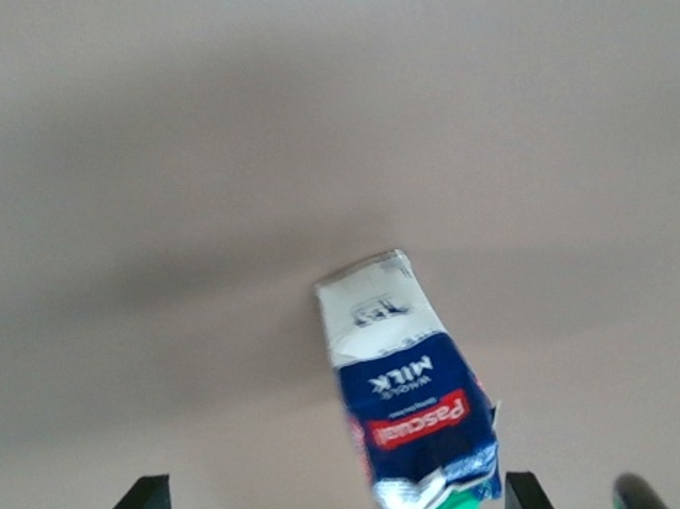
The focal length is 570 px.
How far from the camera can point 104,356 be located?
0.457 metres

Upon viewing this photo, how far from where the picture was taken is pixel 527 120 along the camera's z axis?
40.1cm

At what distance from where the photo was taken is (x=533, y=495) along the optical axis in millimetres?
128

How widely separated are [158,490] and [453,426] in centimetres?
18.4

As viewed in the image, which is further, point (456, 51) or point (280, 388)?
point (280, 388)

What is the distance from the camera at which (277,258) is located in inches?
17.01

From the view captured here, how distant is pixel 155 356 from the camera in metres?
0.460

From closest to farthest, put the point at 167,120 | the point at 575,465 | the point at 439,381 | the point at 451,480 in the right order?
1. the point at 451,480
2. the point at 439,381
3. the point at 167,120
4. the point at 575,465

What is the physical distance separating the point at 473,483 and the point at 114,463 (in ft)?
1.164

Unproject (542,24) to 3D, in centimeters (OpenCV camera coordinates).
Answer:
(13.6, -15.5, 37.5)

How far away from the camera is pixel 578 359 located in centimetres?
48.9

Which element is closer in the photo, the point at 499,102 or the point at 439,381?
the point at 439,381

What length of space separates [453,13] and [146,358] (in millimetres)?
344

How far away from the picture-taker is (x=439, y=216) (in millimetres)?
426

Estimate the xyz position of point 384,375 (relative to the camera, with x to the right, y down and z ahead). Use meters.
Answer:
(0.026, 0.070, 0.324)

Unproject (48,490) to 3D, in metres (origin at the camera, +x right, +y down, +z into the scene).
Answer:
(-0.259, 0.211, 0.508)

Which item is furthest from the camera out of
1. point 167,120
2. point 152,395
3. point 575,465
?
point 575,465

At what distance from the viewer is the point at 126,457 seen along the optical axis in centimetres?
49.9

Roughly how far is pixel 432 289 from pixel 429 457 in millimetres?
189

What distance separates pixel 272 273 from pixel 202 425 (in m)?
0.159

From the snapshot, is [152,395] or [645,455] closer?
[152,395]

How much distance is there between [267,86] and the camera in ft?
1.253
